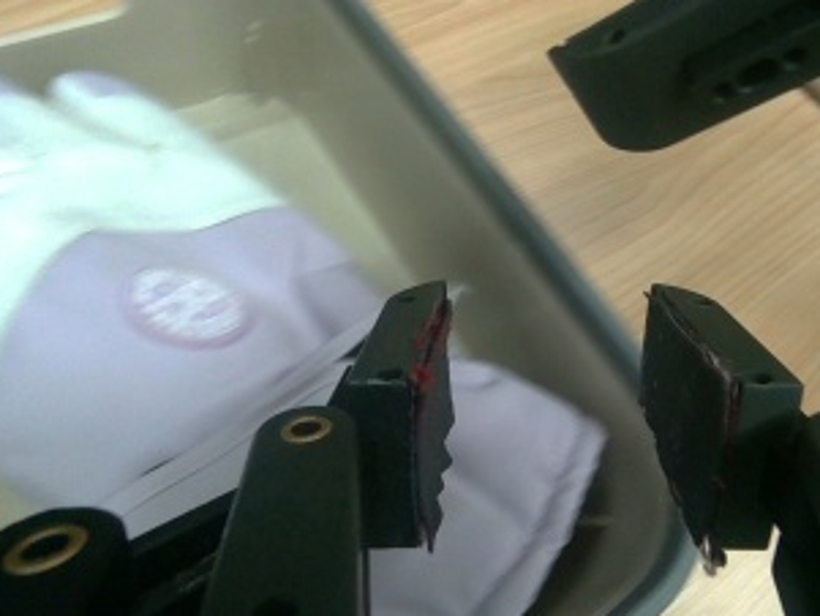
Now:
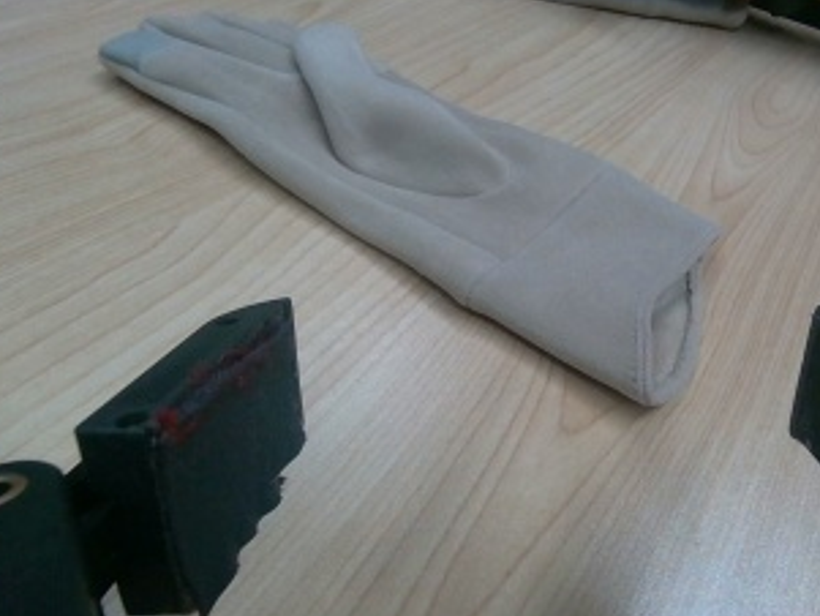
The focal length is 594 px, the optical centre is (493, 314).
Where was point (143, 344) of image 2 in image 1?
[639, 259]
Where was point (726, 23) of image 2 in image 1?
out of view
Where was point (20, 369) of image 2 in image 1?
[586, 255]
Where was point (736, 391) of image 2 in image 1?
out of view
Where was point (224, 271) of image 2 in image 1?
[675, 223]
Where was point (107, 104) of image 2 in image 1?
hidden
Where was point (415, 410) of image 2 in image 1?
[773, 340]
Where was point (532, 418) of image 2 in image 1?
out of view
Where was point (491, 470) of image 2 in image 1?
[808, 385]
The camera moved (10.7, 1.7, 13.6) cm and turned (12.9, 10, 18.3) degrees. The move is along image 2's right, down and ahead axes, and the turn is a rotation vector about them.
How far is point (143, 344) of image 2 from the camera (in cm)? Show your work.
Same point in image 1: (639, 259)
Lens distortion: small
Without the rotation = (639, 259) rotated by (-12.9, -10, -18.3) degrees = (531, 365)
Shift in x = 531 - 143 = 388 px
Pixels from centre = 531 - 493 = 38 px
Depth = (focal length * move right - pixels from centre * move ahead) / shift = (594 * 10.7 - 38 * 13.6) / 388 = (6355.8 - 516.8) / 388 = 5839 / 388 = 15.0 cm
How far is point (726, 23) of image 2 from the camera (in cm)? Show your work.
Same point in image 1: out of view, so can't triangulate
Depth ≈ 34.9 cm
